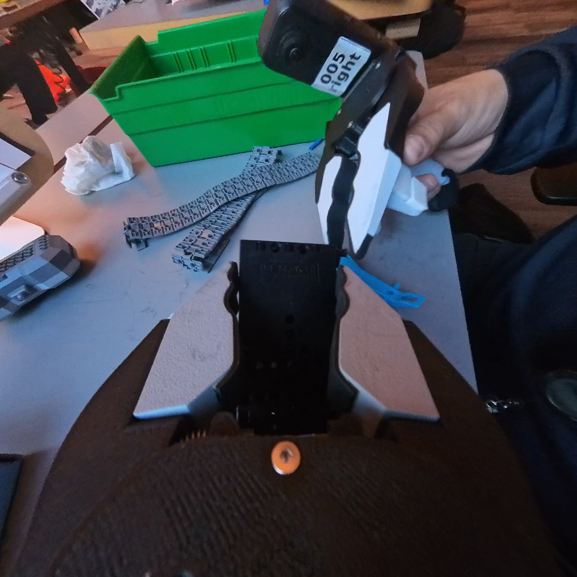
In camera coordinates, the crumpled white tissue at (93, 165) has a depth of 338 mm.
In camera coordinates, the black rectangular block at (285, 328) has a depth of 131 mm.
In camera coordinates, the spot at pixel (435, 393) has a depth of 66 mm.
In camera coordinates, the green bin at (203, 103) has a depth of 297 mm.
